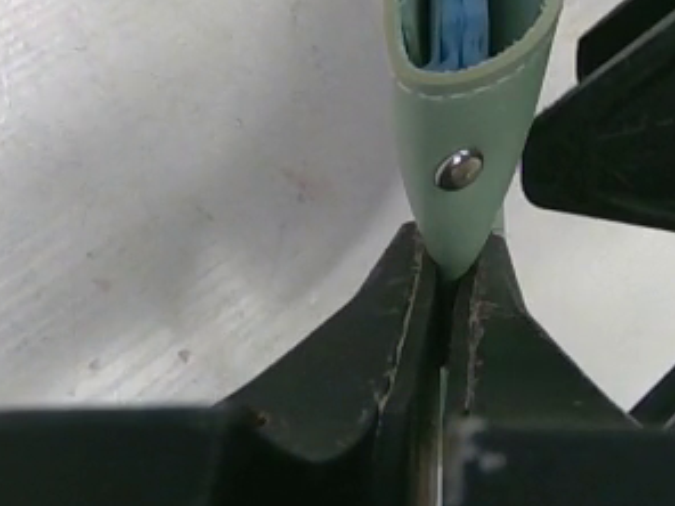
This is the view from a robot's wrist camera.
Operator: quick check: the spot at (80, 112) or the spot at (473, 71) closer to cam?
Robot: The spot at (473, 71)
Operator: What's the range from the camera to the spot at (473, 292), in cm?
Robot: 11.2 cm
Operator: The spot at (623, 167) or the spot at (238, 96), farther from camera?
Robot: The spot at (238, 96)
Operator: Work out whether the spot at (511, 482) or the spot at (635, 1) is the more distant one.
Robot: The spot at (635, 1)
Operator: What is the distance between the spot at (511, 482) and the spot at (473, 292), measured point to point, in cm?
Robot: 8.0 cm
